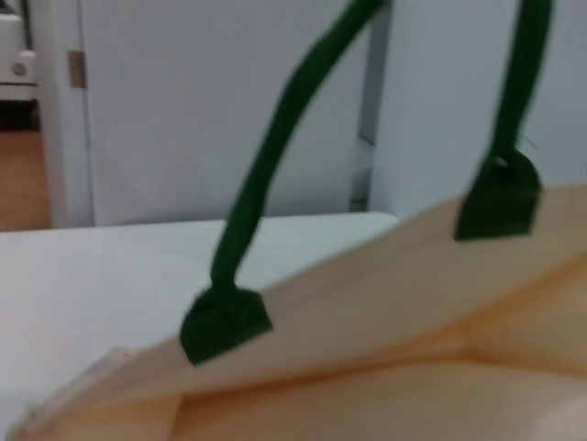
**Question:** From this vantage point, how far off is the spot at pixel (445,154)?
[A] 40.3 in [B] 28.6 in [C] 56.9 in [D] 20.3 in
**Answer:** B

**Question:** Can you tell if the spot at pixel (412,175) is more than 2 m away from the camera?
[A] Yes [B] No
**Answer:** B

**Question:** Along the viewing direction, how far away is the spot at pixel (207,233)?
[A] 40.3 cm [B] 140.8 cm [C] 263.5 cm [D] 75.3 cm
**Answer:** D

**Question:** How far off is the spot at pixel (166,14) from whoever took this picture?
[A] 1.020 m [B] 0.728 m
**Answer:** B

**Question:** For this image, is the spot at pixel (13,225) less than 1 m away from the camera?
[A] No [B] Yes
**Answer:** A

